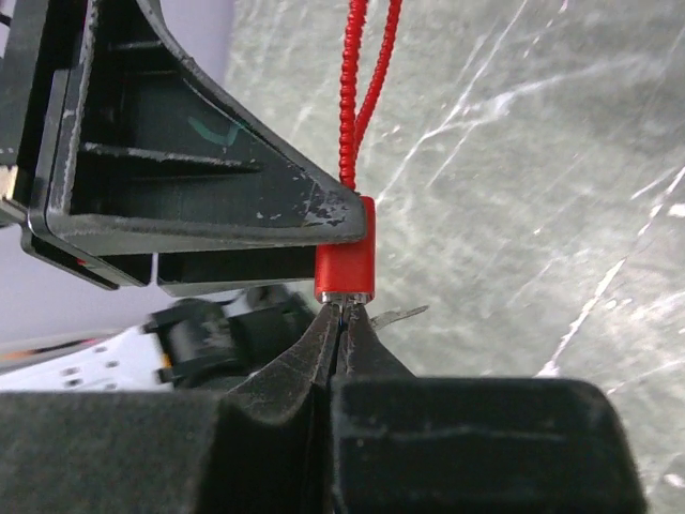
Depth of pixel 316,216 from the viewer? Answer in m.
approximately 0.135 meters
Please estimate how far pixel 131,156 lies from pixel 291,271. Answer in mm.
approximately 64 millimeters
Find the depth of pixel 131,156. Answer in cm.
approximately 13.1 centimeters
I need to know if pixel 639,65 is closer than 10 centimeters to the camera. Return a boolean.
false
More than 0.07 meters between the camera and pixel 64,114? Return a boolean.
true
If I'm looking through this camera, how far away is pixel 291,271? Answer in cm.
approximately 16.8 centimeters
